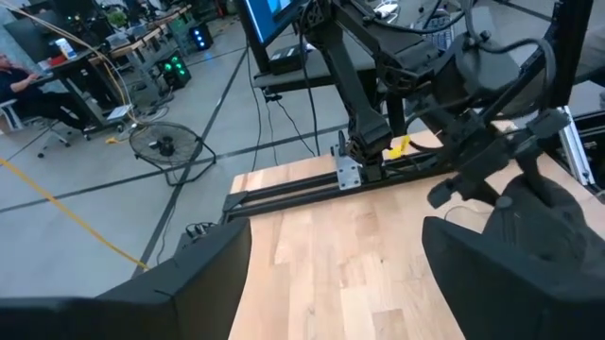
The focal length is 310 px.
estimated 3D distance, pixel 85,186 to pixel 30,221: 0.55 metres
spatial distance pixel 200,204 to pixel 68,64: 2.97 metres
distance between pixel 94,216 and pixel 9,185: 2.13 metres
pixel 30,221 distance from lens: 2.95 metres
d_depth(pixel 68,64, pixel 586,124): 3.10 metres
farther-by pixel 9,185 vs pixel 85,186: 0.59 metres
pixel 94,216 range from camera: 2.71 metres
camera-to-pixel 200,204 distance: 2.40 metres
